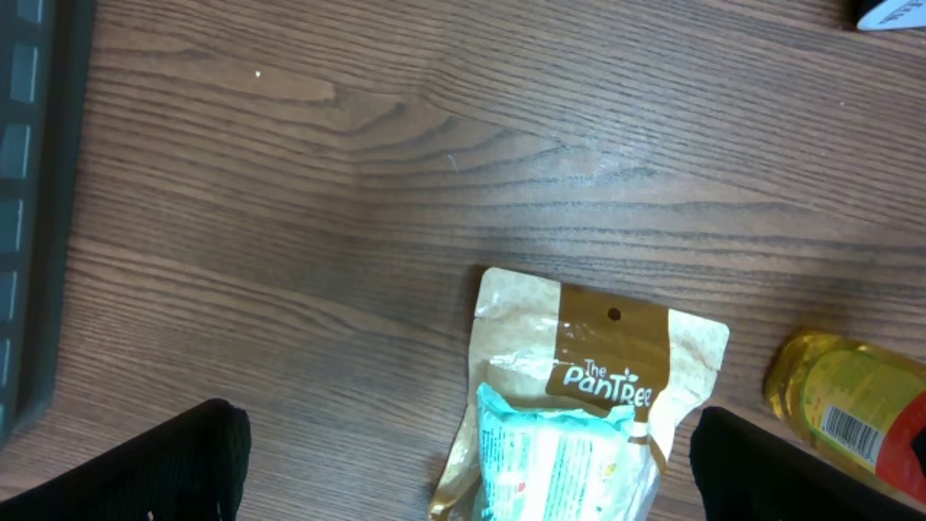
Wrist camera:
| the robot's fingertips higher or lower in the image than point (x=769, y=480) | higher |
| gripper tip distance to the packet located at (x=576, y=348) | 160 millimetres |
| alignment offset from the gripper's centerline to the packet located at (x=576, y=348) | right by 59 millimetres, then down by 75 millimetres |
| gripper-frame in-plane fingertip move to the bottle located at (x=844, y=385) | right by 188 millimetres, then down by 84 millimetres |
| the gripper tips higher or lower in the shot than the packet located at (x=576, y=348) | lower |
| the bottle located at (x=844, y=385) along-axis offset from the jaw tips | 109 millimetres |
